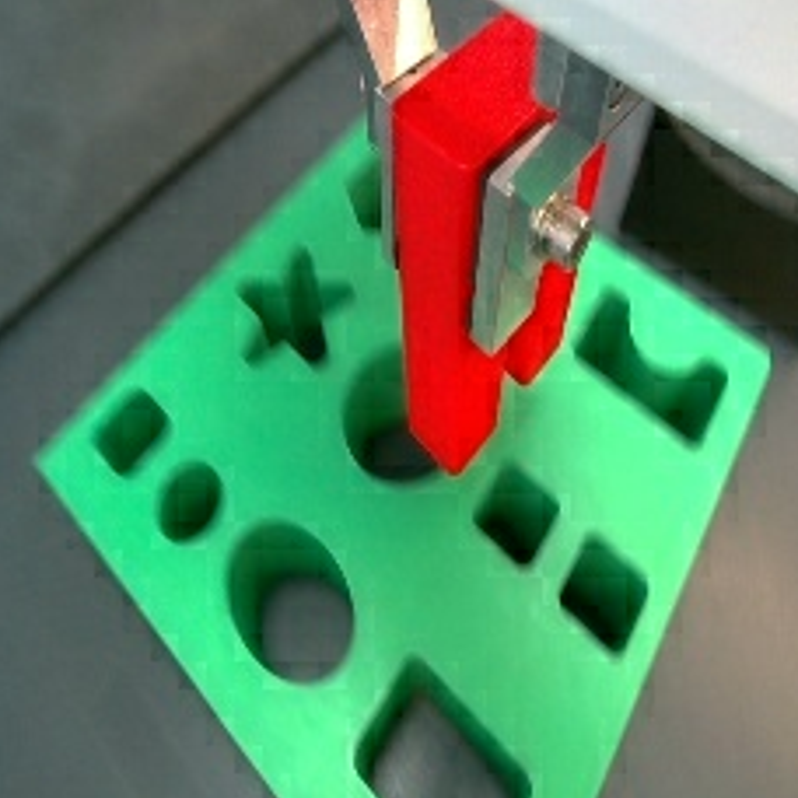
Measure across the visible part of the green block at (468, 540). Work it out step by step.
True size: about 24.2 cm
Edge pixels: (114, 381), (666, 629)
Apparent size = sqrt((666 - 114)^2 + (629 - 381)^2) = 605 px
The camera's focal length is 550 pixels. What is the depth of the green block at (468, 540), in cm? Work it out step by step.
Depth = focal length * true size / apparent size = 550 * 24.2 / 605 = 22.0 cm
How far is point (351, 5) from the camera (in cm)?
11.5
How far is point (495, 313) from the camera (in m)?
0.131
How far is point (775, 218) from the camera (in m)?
0.278
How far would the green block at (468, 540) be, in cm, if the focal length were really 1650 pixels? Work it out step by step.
Depth = focal length * true size / apparent size = 1650 * 24.2 / 605 = 66.0 cm
